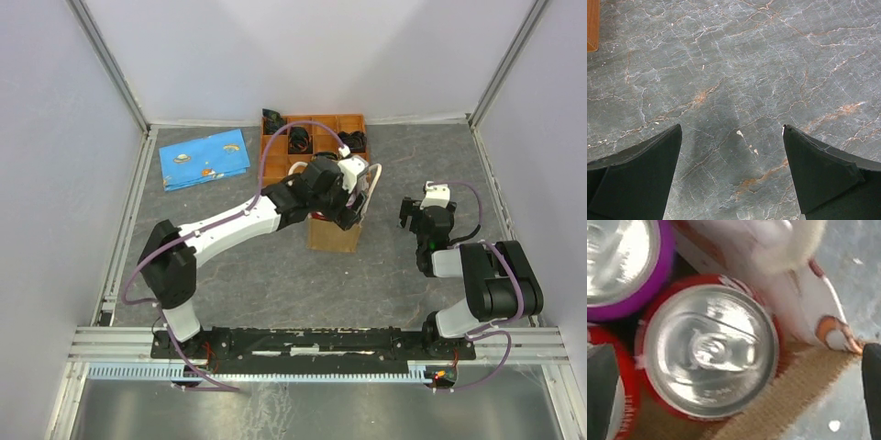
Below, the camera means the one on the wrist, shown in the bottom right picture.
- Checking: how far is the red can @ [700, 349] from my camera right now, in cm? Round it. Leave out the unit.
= 19
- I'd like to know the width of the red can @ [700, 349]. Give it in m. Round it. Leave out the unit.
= 0.05
